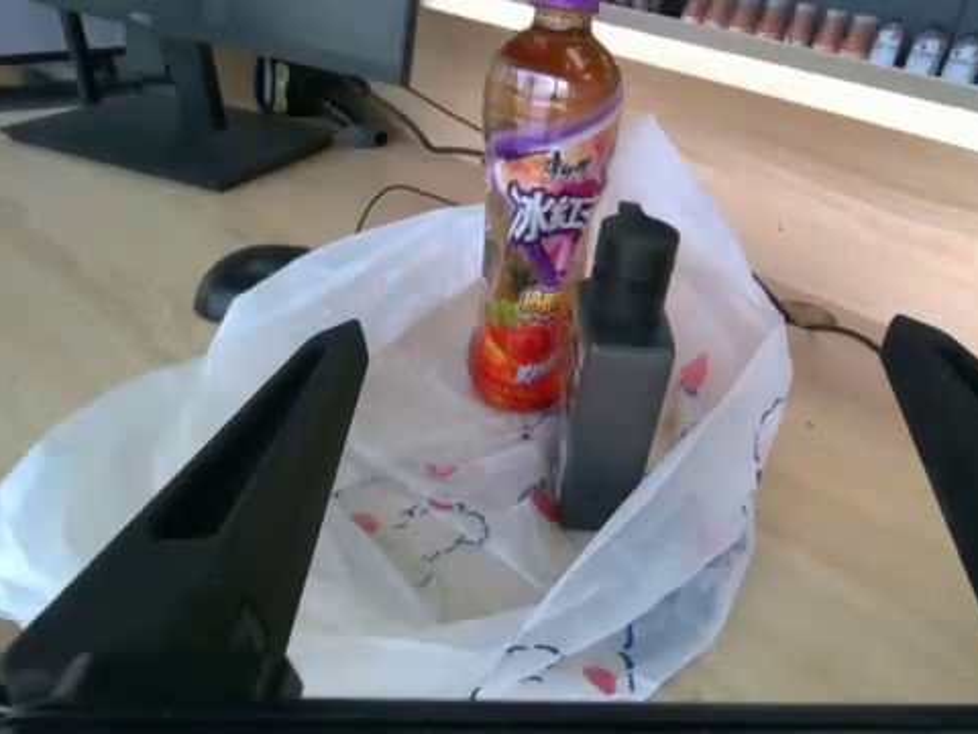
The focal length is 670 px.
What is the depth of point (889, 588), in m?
0.300
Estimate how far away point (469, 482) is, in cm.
31.7
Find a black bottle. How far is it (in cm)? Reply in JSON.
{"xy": [616, 384], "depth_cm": 25.9}
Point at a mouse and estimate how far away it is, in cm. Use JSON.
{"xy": [249, 264], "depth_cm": 40.4}
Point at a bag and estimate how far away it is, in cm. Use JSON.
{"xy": [575, 639], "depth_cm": 22.3}
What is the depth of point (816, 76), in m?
0.420
